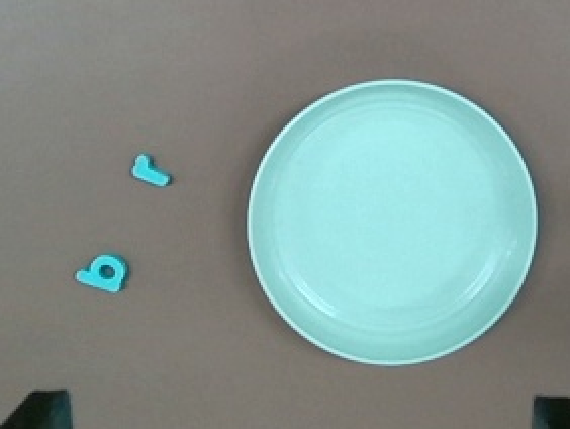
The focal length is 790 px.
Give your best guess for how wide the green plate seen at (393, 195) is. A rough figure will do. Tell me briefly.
Close to 0.20 meters.
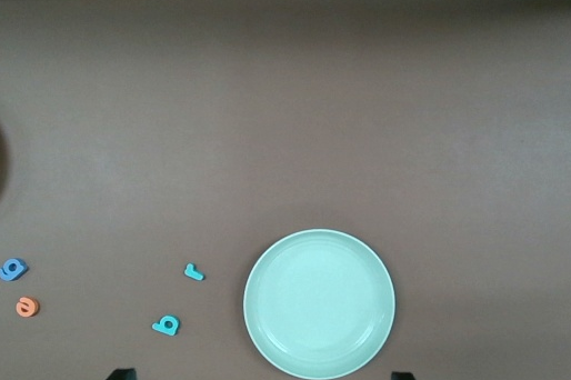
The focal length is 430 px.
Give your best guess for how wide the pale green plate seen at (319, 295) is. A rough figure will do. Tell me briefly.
Close to 0.20 meters.
